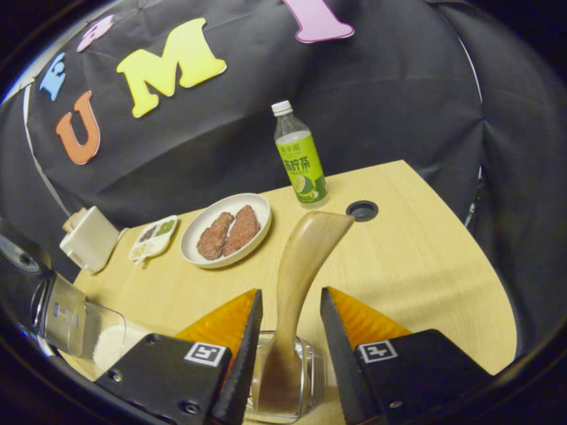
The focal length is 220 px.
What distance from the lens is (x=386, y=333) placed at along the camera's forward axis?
0.08 meters

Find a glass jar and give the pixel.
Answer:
(286, 378)

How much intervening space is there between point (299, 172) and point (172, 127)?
47.0 centimetres

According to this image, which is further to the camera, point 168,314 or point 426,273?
point 168,314

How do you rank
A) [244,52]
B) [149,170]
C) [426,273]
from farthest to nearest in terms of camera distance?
1. [149,170]
2. [244,52]
3. [426,273]

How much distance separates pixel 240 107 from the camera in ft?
1.64

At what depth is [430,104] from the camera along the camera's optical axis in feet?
1.36

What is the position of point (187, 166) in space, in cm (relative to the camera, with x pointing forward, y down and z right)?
(60.5, -16.7, -30.8)

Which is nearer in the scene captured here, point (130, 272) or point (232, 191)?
point (130, 272)

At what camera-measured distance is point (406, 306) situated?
0.588 ft

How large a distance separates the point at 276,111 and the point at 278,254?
0.25 m

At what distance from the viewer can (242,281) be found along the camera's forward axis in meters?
0.30

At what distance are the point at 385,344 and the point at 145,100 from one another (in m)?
0.78

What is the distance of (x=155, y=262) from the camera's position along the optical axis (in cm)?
41.5

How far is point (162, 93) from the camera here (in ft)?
1.51

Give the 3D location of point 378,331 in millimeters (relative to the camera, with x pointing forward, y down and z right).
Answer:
(82, 68, 48)

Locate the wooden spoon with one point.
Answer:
(302, 264)

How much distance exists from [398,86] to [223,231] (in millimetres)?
618

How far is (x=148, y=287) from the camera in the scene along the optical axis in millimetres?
351
